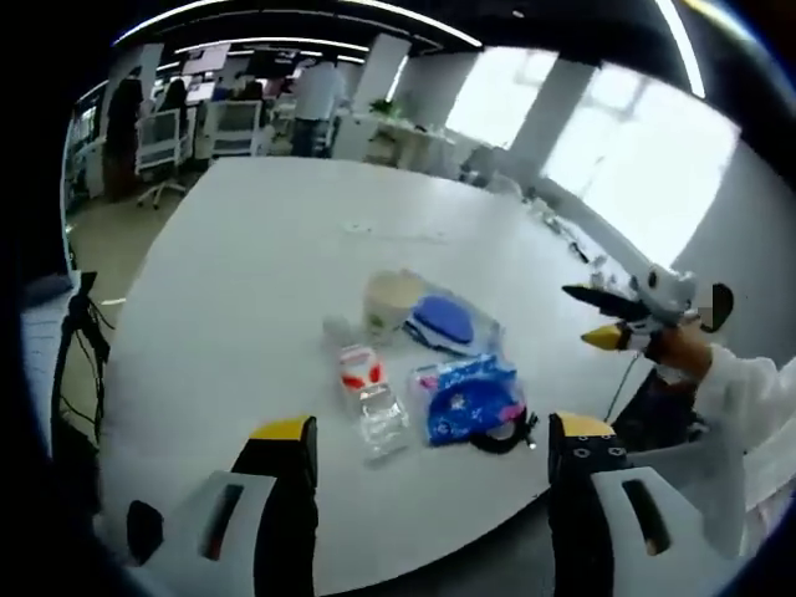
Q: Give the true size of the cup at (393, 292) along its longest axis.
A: Approximately 9.6 cm.
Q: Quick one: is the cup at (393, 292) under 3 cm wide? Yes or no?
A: No.
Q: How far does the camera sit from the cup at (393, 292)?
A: Approximately 34.4 cm.
